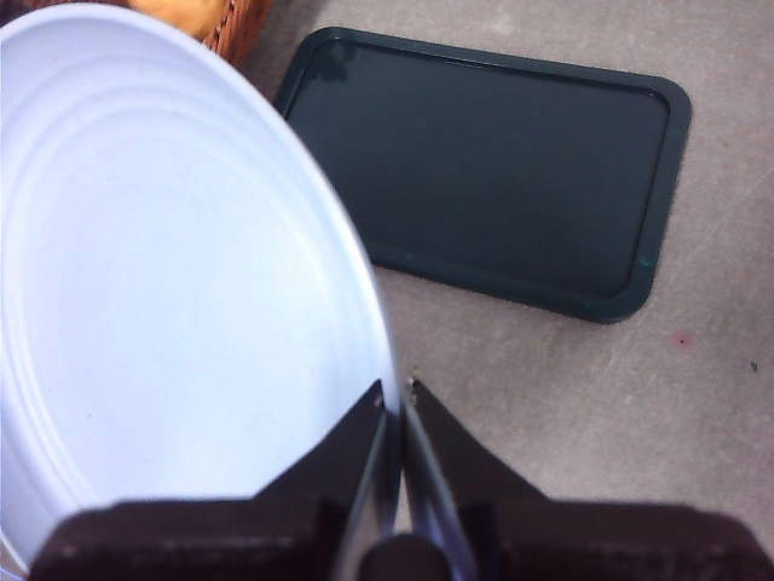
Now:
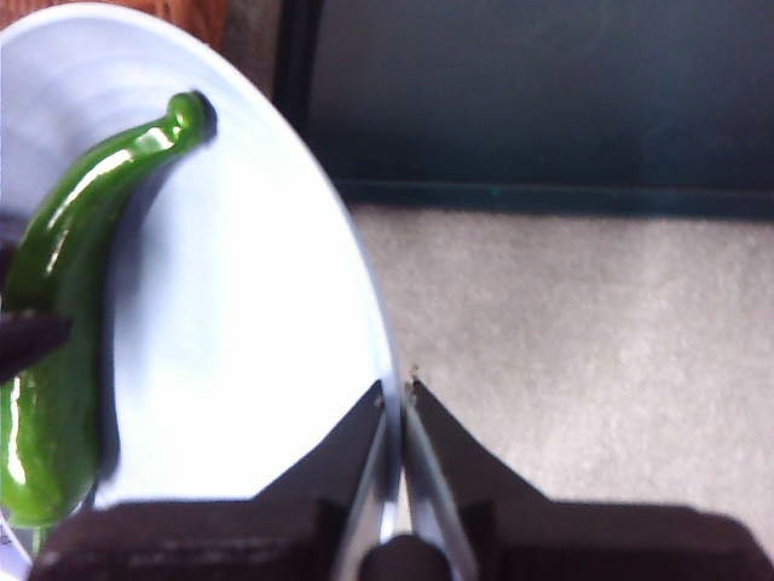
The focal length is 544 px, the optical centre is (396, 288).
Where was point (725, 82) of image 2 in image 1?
[558, 226]
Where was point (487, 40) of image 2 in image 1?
[421, 161]
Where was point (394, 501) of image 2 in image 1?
moved
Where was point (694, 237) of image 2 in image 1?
[527, 315]
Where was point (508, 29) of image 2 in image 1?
[436, 159]
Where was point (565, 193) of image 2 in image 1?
[453, 269]
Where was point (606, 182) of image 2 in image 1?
[480, 268]
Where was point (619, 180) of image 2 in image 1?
[488, 269]
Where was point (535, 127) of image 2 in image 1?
[441, 223]
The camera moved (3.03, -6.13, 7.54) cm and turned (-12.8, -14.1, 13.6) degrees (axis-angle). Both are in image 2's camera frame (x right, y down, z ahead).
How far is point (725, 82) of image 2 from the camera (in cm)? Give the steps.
In image 1: (558, 226)
Lens distortion: small
Corrected for the turn = (558, 226) rotated by (12.8, 14.1, -13.6) degrees = (695, 21)
Shift in y = 21 − 82 = -61 px
Pixels from centre = 21 − 288 = -267 px
Depth = (focal length × move down − pixels from centre × move ahead) ÷ shift = (544 × (-6.13) − (-267) × 7.54) ÷ (-61) = (-3334.72 − (-2013.18)) ÷ (-61) = -1321.54 ÷ (-61) = 21.7 cm
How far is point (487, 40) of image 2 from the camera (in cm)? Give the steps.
In image 1: (421, 161)
Lens distortion: small
Corrected for the turn = (421, 161) rotated by (12.8, 14.1, -13.6) degrees = (516, -4)
Shift in y = -4 − 40 = -44 px
Pixels from centre = -4 − 288 = -292 px
Depth = (focal length × move down − pixels from centre × move ahead) ÷ shift = (544 × (-6.13) − (-292) × 7.54) ÷ (-44) = (-3334.72 − (-2201.68)) ÷ (-44) = -1133.04 ÷ (-44) = 25.8 cm
